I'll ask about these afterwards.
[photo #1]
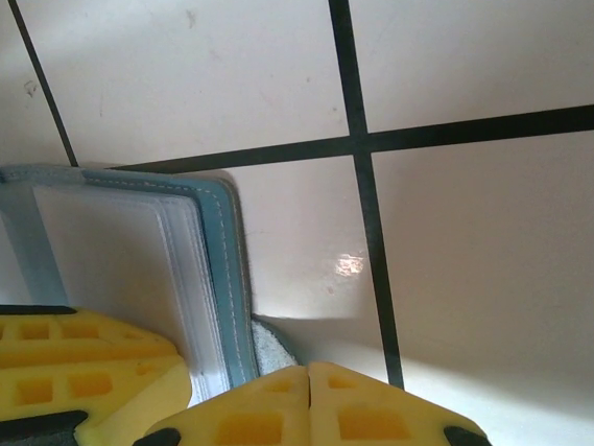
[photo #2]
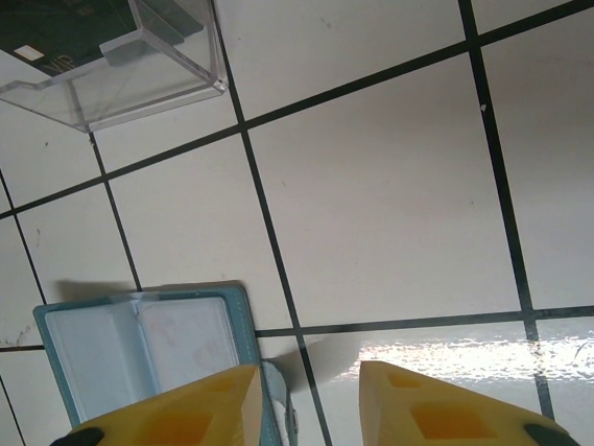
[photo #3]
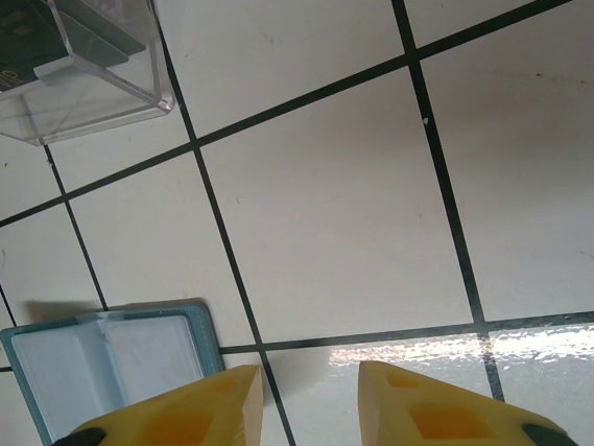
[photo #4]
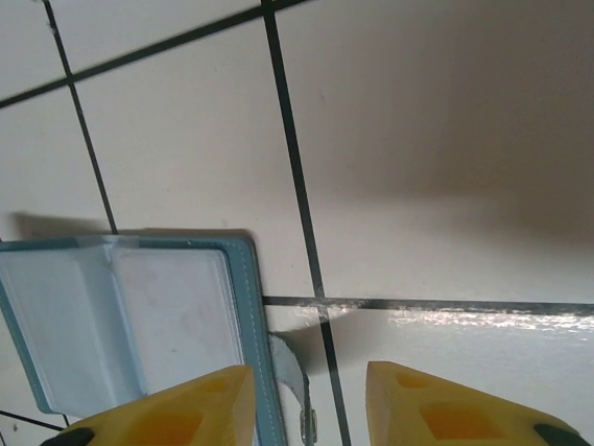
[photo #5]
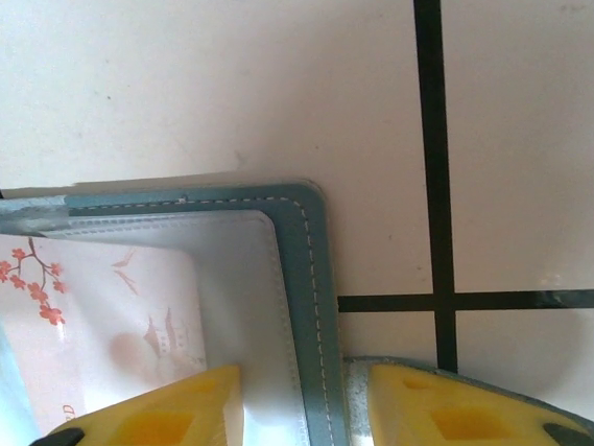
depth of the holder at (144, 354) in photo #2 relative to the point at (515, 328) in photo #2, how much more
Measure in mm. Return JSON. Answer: {"answer_mm": 86}
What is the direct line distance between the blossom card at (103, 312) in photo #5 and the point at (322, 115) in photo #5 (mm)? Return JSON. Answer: {"answer_mm": 67}
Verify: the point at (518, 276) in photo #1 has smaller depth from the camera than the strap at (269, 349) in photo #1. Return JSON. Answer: {"answer": true}
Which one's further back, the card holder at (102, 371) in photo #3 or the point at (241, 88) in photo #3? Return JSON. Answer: {"answer": "card holder at (102, 371) in photo #3"}
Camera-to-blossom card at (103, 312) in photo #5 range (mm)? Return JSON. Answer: {"answer_mm": 95}
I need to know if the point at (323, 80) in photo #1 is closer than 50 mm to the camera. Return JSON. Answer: {"answer": false}
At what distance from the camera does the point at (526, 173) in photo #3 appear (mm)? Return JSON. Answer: {"answer_mm": 134}
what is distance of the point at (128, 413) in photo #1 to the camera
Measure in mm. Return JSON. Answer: {"answer_mm": 97}
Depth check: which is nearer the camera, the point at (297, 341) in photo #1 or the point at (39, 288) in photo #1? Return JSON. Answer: {"answer": "point at (297, 341) in photo #1"}
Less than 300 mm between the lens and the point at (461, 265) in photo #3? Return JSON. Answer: {"answer": true}
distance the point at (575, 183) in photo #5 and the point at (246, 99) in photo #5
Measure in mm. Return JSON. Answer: {"answer_mm": 57}
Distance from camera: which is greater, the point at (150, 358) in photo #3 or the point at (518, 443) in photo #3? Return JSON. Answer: {"answer": "point at (150, 358) in photo #3"}
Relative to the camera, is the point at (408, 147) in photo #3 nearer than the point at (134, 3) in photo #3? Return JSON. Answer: {"answer": true}
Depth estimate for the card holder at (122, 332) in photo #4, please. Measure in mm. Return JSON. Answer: {"answer_mm": 197}
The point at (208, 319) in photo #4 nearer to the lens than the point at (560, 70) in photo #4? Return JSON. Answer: {"answer": false}
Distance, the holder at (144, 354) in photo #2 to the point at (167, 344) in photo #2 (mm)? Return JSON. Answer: {"answer_mm": 25}
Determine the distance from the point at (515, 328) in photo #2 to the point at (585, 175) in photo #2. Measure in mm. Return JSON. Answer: {"answer_mm": 60}
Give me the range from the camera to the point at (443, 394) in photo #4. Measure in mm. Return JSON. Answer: {"answer_mm": 71}
